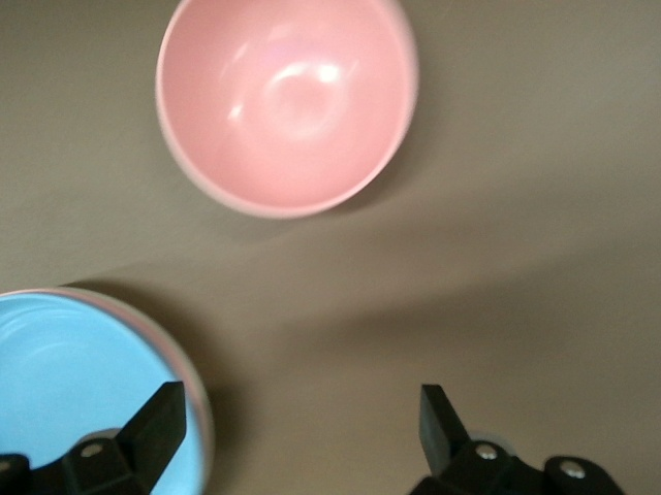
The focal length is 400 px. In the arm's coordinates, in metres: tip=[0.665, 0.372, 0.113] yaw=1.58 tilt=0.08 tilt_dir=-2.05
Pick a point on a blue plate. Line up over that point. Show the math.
Blue plate: at (72, 397)
Where the gripper would land: (328, 322)
Offset right in the picture ≈ -0.186 m
Offset up in the picture ≈ -0.056 m
Picture right, in the arm's axes = (cos(yaw), sin(yaw)) = (cos(1.58), sin(1.58)) = (-0.009, 1.000)
Picture up, in the arm's axes = (-sin(yaw), cos(yaw)) = (-1.000, -0.009)
Move = offset right * picture right + offset up * picture up = -0.186 * (-0.009, 1.000) + (-0.056) * (-1.000, -0.009) = (0.058, -0.185) m
Target = tip + move = (0.665, 0.372) + (0.058, -0.185) = (0.723, 0.187) m
Distance to move = sqrt(0.058^2 + (-0.185)^2) = 0.194 m
Lined up before the move (within 0.02 m)? 0.194 >= 0.02, so no
